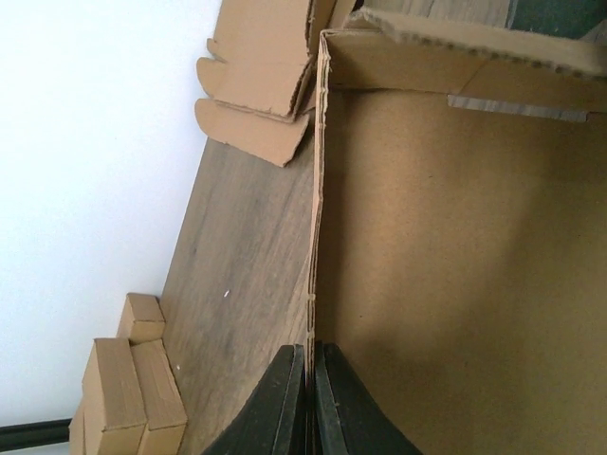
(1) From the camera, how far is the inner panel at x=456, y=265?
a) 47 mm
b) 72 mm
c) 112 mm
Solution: c) 112 mm
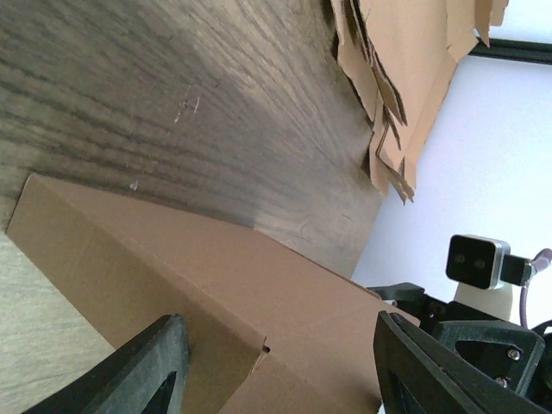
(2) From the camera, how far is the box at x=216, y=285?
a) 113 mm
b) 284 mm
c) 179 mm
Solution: a) 113 mm
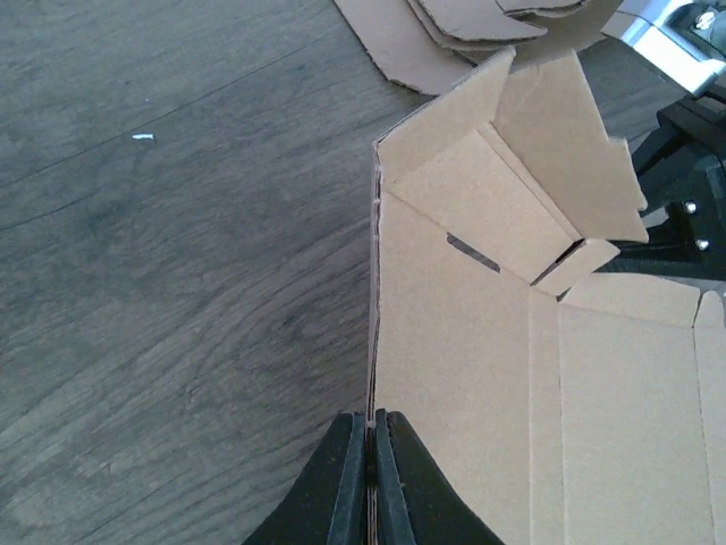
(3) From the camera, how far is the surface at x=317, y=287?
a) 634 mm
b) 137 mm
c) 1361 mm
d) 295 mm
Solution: d) 295 mm
